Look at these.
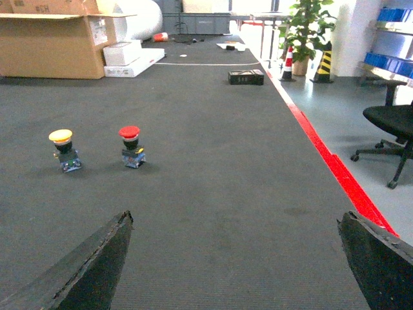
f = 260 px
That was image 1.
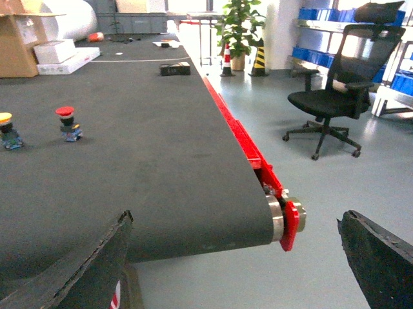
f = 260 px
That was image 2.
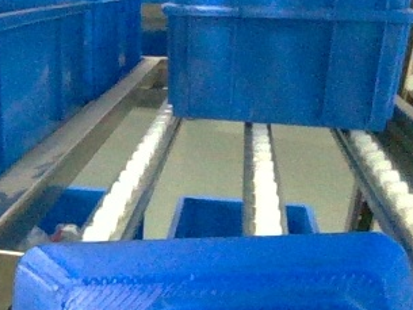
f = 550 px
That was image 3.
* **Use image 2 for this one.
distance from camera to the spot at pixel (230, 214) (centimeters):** 44
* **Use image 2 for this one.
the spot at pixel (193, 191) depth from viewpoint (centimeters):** 48
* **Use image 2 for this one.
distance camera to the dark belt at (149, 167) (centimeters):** 54
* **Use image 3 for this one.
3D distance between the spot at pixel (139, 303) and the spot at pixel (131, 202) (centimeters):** 52
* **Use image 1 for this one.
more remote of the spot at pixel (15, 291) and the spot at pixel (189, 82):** spot at pixel (189, 82)
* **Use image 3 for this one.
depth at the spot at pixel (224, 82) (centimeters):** 83
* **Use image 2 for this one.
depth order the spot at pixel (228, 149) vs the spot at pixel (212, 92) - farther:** spot at pixel (212, 92)
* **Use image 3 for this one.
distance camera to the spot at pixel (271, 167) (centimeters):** 68
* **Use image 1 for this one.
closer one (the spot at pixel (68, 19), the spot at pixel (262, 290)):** spot at pixel (262, 290)
